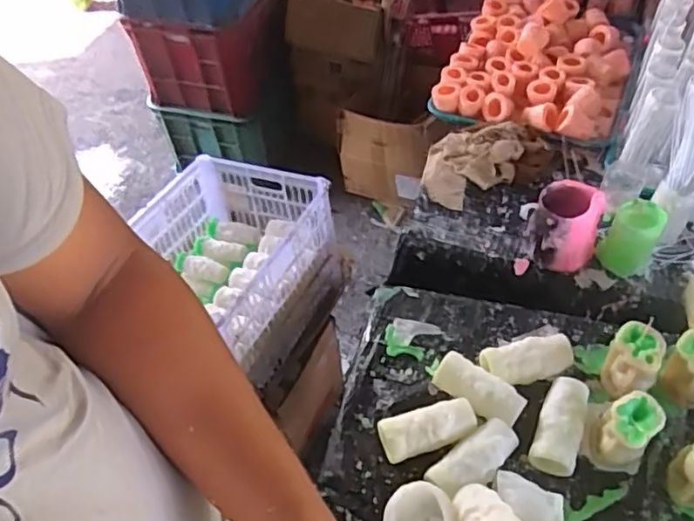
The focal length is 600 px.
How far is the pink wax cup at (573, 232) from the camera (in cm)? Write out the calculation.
Endpoints: (568, 179), (568, 274)
Real span ~ 14.0 cm
Span in pixels = 274 - 179 = 95 px
Depth = focal length * real span / span in pixels = 600 * 14.0 / 95 = 88.4 cm
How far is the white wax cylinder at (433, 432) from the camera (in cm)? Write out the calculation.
Endpoints: (380, 444), (475, 413)
Real span ~ 12.2 cm
Span in pixels = sqrt((475 - 380)**2 + (444 - 413)**2) = 100 px
Depth = focal length * real span / span in pixels = 600 * 12.2 / 100 = 73.2 cm
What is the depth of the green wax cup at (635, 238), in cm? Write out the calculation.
Endpoints: (652, 199), (609, 277)
Real span ~ 13.1 cm
Span in pixels = sqrt((652 - 609)**2 + (277 - 199)**2) = 89 px
Depth = focal length * real span / span in pixels = 600 * 13.1 / 89 = 88.3 cm
